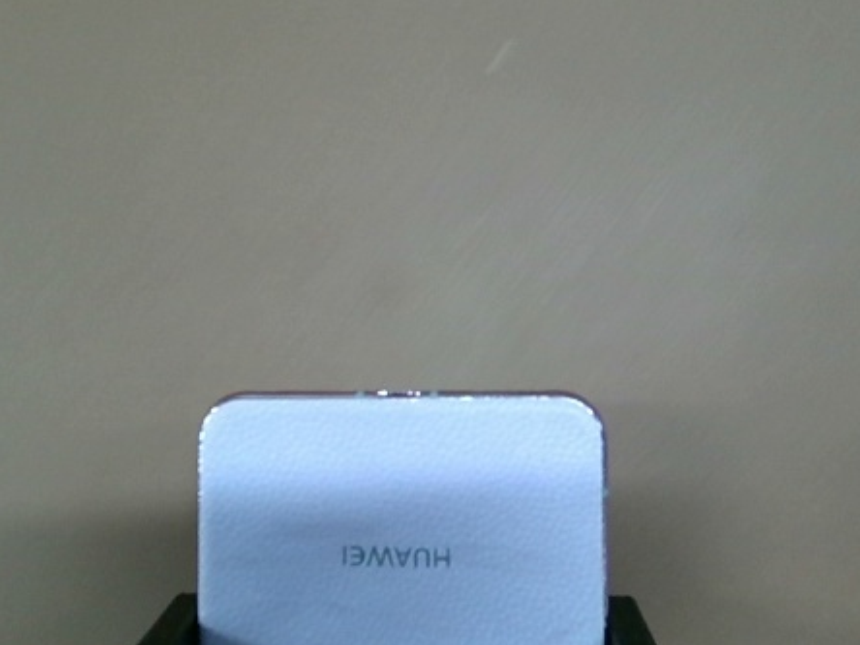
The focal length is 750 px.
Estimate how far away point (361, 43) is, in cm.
17.3
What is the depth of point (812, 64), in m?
0.175
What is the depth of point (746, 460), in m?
0.166
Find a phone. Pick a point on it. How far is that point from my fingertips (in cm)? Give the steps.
Where the fingertips would meet: pixel (404, 621), depth ≈ 16.4 cm
Phone: pixel (403, 543), depth ≈ 12.7 cm
Forward = object depth - fingertip depth = 12.7 - 16.4 = -3.7 cm
Right of the fingertips ≈ 0.2 cm
Down from the fingertips ≈ -2.7 cm
Distance = √(forward² + right² + down²) = √((-3.7)² + 0.2² + (-2.7)²) = 4.6 cm
